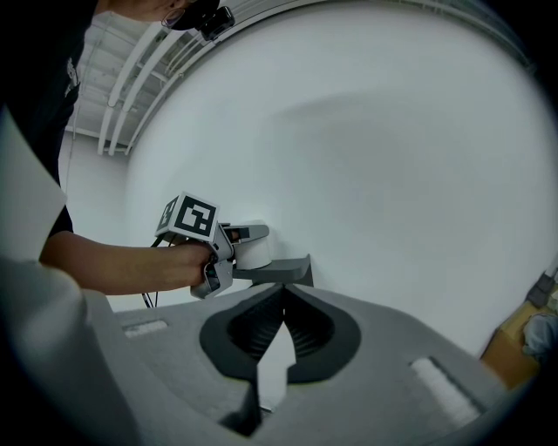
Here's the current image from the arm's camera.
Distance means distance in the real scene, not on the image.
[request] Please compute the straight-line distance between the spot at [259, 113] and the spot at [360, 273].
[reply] 49.9 cm
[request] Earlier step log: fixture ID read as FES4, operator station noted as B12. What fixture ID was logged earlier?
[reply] The logged fixture ID was FES4.
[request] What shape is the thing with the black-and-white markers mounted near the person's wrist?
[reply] Box-like, roughly a cube
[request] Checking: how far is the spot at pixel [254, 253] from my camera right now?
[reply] 25.5 cm
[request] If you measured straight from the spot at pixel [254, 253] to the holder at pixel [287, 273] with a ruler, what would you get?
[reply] 7.5 cm
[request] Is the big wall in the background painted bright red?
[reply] No, the wall is a pale white or grey.
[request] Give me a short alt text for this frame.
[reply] Fisheye view over a gripper of a person's arm wearing a marker-tagged hand device beside a pale wall.
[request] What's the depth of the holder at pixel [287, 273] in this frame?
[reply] 23.0 cm
